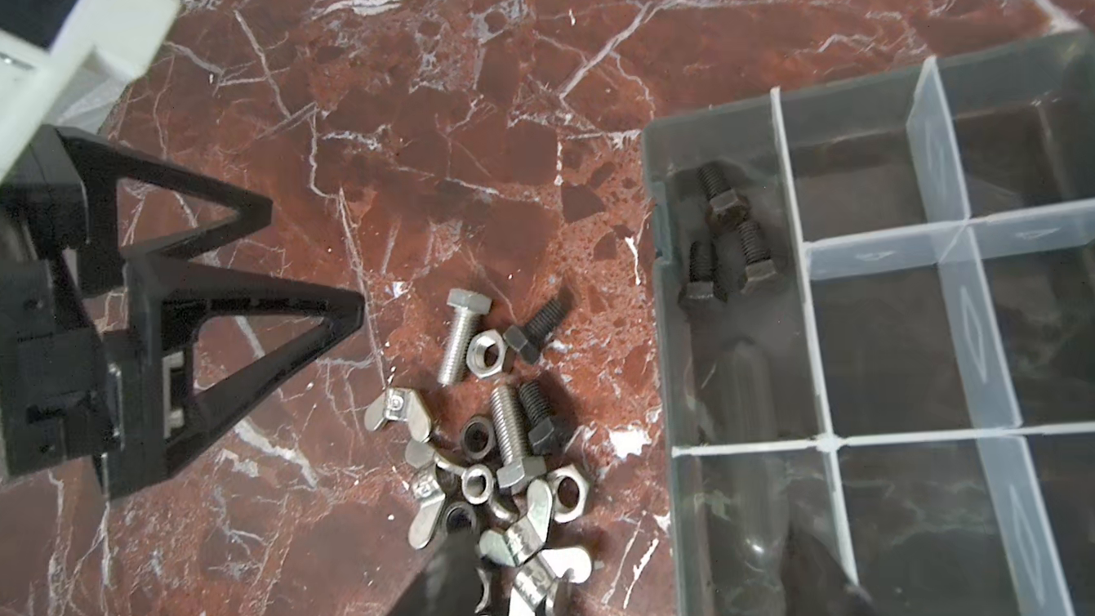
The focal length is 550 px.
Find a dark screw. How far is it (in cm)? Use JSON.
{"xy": [548, 428], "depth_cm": 27.5}
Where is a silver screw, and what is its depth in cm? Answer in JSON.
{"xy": [466, 302], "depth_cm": 30.8}
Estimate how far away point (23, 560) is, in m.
0.373
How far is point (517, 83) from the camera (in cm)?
37.2
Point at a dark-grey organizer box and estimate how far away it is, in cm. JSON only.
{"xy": [962, 400], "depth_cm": 24.7}
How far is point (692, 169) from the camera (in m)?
0.317
